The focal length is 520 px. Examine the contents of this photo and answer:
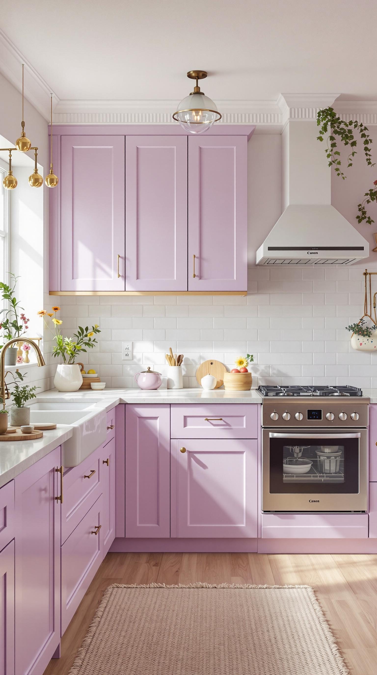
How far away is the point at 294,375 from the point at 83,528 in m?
1.94

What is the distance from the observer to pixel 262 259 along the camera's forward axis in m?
3.51

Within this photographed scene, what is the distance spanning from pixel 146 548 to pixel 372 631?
56.0 inches

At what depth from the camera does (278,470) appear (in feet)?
10.5

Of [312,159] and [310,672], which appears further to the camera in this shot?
[312,159]

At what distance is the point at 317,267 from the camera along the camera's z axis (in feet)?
12.4

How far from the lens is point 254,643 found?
229 cm

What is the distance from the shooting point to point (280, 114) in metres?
3.58

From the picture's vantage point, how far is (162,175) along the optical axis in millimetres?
3482

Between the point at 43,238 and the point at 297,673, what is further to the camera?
the point at 43,238

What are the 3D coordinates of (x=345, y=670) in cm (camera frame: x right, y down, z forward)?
(63, 133, 209)

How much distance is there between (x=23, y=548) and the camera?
1654mm

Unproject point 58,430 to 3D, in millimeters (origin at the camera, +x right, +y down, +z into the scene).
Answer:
(-531, 378, 2127)

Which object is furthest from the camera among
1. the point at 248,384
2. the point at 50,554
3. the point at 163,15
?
the point at 248,384

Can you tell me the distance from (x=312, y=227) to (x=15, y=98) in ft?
6.37

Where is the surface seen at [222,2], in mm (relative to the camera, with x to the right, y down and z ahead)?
(153, -1512, 2359)

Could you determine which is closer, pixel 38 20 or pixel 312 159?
pixel 38 20

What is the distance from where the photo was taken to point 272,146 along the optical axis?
12.3 ft

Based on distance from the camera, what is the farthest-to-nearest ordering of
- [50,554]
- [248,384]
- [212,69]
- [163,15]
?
[248,384] → [212,69] → [163,15] → [50,554]

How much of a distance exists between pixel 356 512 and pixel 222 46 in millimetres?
2781

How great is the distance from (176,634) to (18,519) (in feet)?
3.85

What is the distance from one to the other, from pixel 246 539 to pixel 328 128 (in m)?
2.76

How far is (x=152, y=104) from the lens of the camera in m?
3.47
